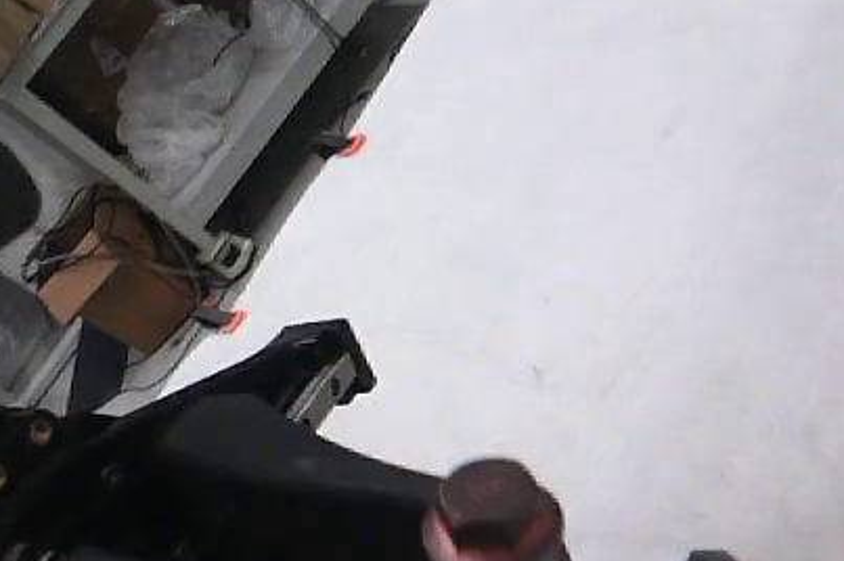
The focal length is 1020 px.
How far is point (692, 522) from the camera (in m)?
0.398
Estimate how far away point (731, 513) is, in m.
0.389
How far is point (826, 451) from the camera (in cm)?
38.0
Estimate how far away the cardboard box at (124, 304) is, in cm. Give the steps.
Physical span ≈ 33.8 cm
Endpoints: (70, 226), (156, 349)
Apparent span = sqrt((156 - 70)^2 + (349 - 226)^2) = 150 px
Distance = focal length * physical span / apparent span = 1020 * 33.8 / 150 = 229.8 cm
